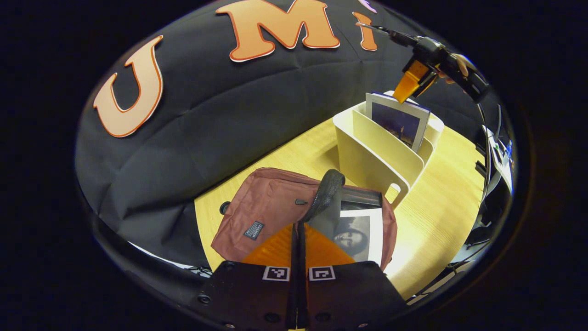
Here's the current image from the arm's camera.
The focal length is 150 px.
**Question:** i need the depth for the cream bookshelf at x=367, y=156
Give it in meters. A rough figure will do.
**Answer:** 0.29

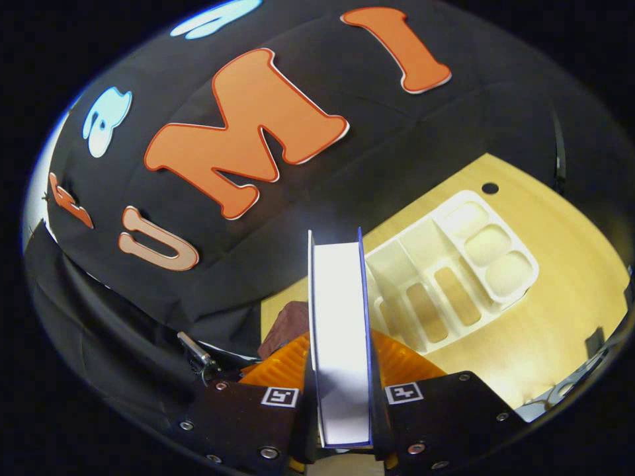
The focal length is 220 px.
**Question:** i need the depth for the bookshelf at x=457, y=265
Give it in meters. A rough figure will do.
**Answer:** 0.40

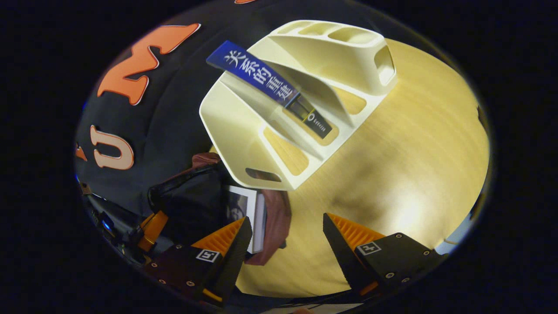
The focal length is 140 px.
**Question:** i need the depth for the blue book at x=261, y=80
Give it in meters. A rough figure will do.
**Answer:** 0.12

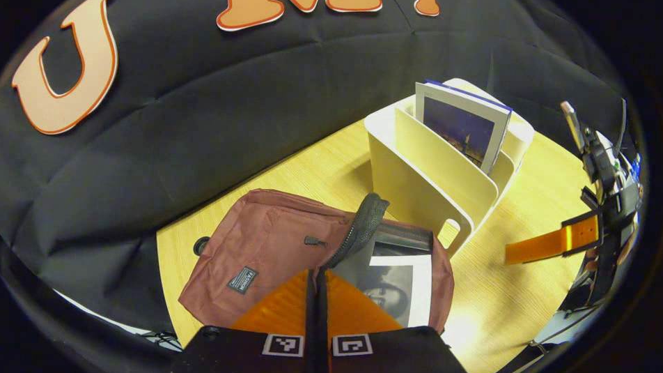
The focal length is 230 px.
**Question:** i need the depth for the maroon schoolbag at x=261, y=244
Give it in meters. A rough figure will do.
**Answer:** 0.33

